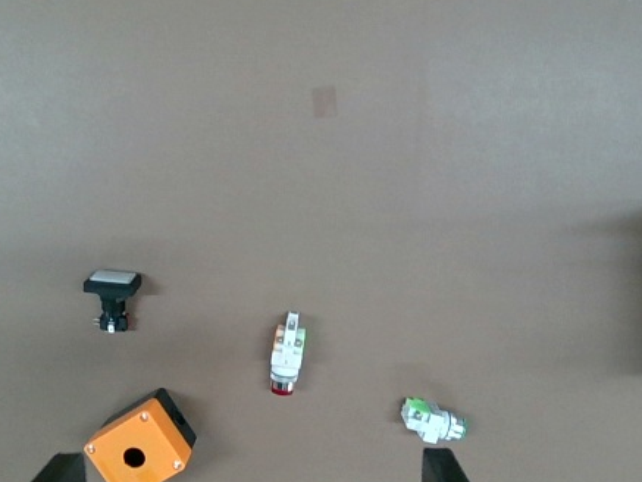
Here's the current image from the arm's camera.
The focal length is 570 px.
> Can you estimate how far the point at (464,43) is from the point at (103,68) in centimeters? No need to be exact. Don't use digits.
Thirty-six centimetres.
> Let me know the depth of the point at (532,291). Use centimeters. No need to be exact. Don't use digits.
Sixty centimetres.
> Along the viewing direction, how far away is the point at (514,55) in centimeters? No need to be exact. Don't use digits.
Fifty-seven centimetres.
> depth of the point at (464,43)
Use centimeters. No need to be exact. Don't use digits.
Fifty-six centimetres.
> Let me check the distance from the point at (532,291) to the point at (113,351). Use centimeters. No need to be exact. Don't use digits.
Forty-five centimetres.
